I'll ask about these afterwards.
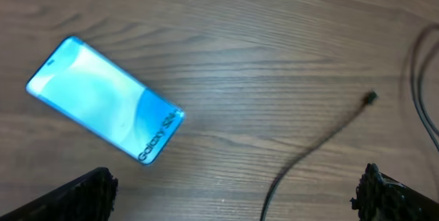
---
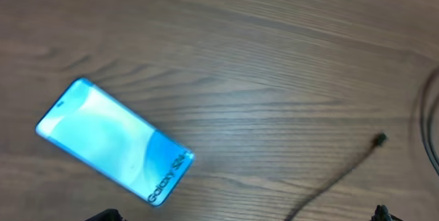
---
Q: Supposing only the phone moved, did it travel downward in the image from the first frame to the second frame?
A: yes
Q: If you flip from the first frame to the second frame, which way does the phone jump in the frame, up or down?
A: down
